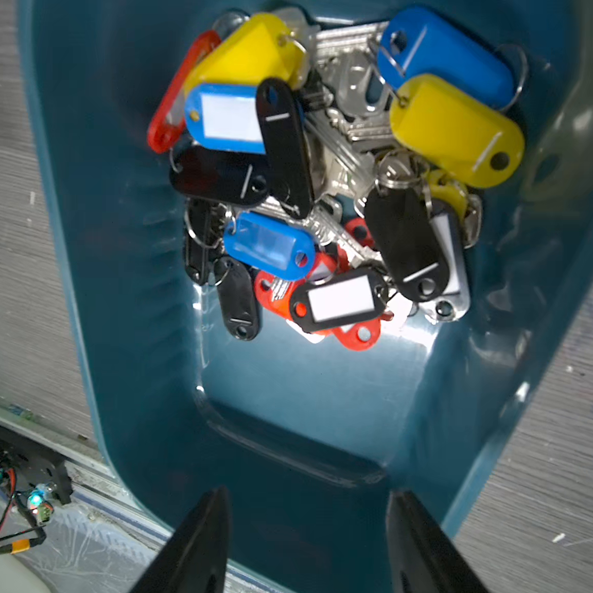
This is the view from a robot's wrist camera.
- An arrow in the image starts at the blue-tagged key at column 221, row 107 and ends at the blue tag at column 423, row 43. Ignoring vertical movement, which way does it point, right or left?
- Right
- From the camera's view, which of right or left makes the statement 'the blue-tagged key at column 221, row 107 lies to the ___ of the blue tag at column 423, row 43' untrue?
- Right
